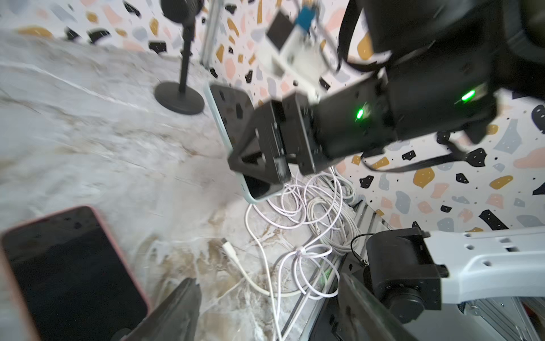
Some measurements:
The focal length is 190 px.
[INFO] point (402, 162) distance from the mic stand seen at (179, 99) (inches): 21.9
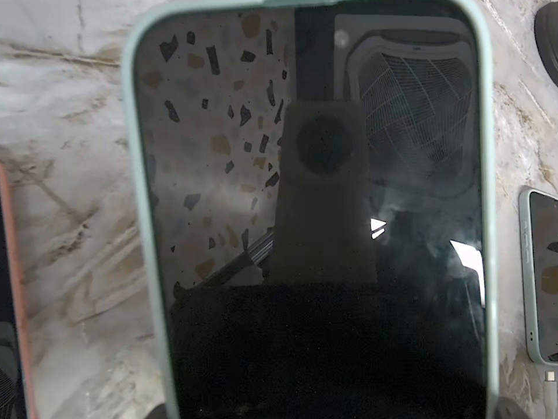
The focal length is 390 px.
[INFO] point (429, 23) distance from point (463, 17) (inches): 0.3
